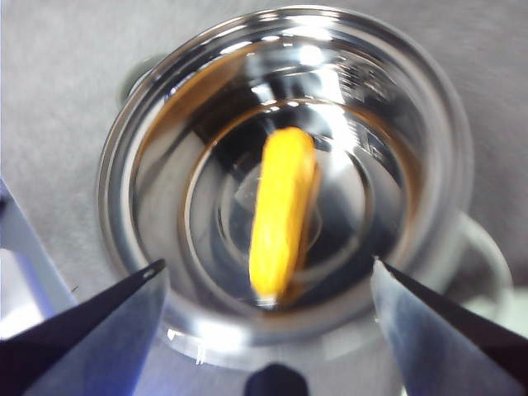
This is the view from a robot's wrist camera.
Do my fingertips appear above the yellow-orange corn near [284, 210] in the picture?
No.

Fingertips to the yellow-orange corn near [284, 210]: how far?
~0.135 m.

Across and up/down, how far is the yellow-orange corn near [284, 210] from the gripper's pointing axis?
0.010 m right and 0.034 m down.

